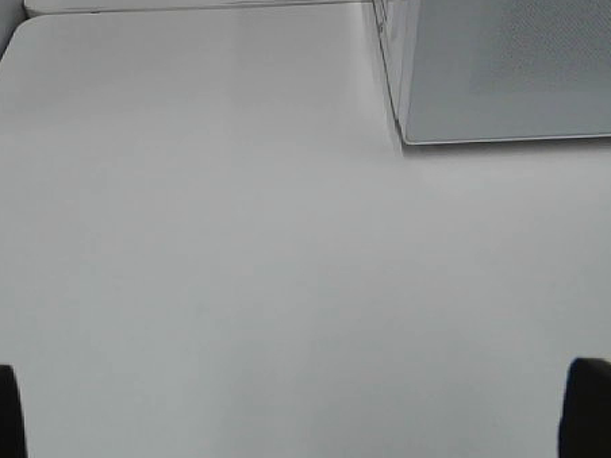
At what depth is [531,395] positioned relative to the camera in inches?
14.60

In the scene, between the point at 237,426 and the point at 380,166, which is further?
the point at 380,166

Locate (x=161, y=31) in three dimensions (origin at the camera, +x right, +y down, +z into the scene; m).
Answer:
(-0.141, -0.193, 0.654)

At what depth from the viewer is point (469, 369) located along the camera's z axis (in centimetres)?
38.4

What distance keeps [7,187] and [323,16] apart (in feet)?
1.074

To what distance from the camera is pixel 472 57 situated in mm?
442

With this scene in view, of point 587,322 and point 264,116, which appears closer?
point 587,322

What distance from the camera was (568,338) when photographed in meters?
0.392

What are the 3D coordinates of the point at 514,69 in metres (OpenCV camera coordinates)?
(0.141, -0.108, 0.456)

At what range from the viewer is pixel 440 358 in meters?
0.390

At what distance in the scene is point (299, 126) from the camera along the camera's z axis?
542 mm

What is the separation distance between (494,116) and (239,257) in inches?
8.16

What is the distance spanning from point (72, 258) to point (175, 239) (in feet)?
0.235

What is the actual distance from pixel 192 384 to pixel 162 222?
0.453 ft

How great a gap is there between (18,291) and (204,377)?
0.494ft

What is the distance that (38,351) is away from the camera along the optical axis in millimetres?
410

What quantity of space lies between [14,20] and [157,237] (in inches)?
14.72

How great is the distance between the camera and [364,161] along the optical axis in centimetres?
50.8

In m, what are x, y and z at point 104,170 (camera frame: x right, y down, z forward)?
(-0.158, -0.046, 0.523)

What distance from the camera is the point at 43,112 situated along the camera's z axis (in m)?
0.581
